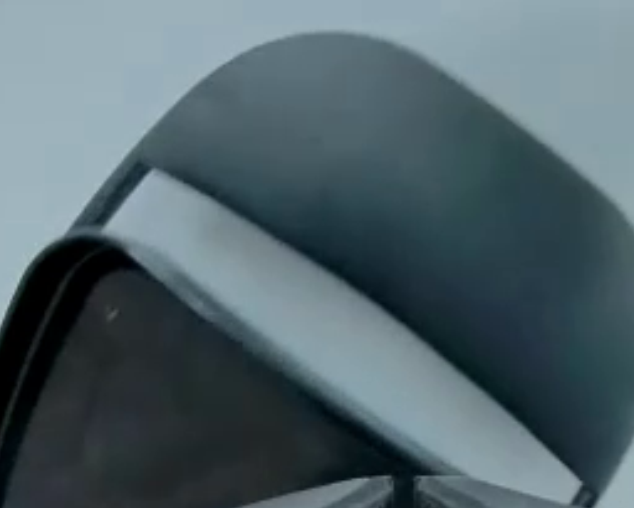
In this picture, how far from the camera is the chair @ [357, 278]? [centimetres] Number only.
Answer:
25.4
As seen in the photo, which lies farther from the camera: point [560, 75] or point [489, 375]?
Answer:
point [560, 75]
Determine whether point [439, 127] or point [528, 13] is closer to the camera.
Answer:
point [439, 127]
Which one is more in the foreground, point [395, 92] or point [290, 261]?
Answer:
point [395, 92]
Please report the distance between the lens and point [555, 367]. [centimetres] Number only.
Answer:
22.2
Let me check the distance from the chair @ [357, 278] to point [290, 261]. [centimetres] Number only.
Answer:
8.7
